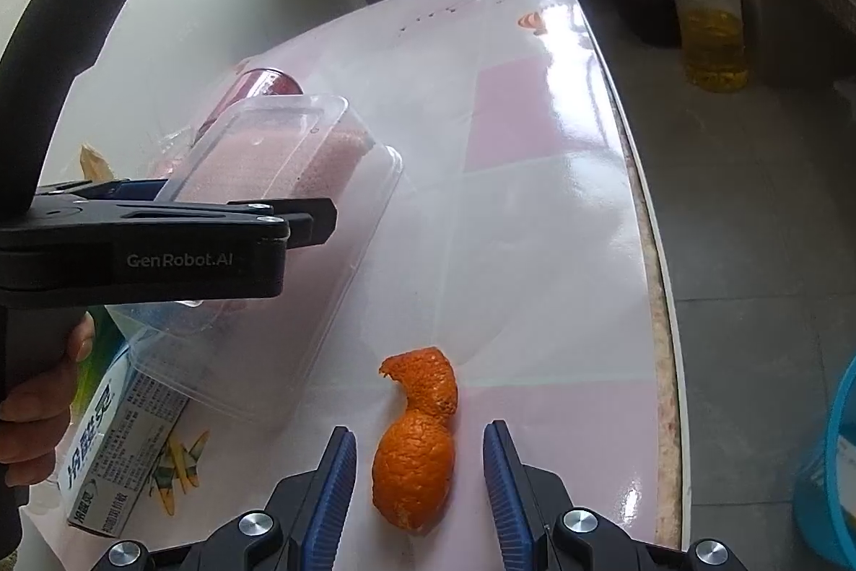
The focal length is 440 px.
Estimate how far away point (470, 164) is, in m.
0.191
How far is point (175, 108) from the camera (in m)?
0.582
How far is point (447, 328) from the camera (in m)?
0.154
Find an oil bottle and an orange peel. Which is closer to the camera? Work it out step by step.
Oil bottle: at (711, 32), depth: about 59.9 cm
Orange peel: at (416, 443), depth: about 12.6 cm
Depths: 12.6 < 59.9
Closer to the camera: orange peel
